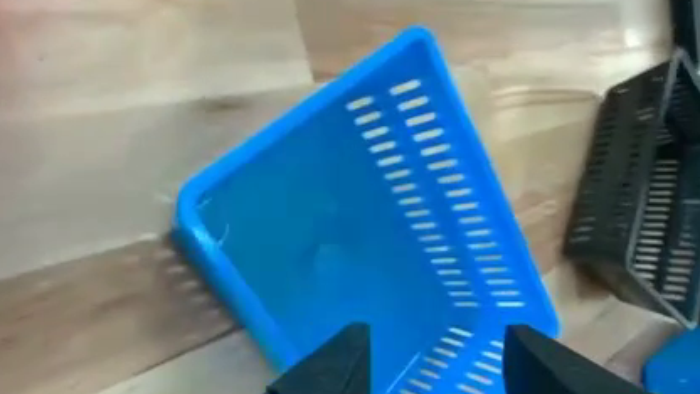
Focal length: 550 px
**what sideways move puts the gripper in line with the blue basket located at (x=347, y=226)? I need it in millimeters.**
33 to the left

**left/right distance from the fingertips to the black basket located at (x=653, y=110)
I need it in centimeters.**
15.1 to the right

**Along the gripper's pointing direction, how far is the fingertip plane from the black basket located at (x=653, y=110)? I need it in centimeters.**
25.8

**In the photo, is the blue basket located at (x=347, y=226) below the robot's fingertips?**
no

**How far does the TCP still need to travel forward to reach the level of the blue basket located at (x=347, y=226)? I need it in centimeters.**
13.9

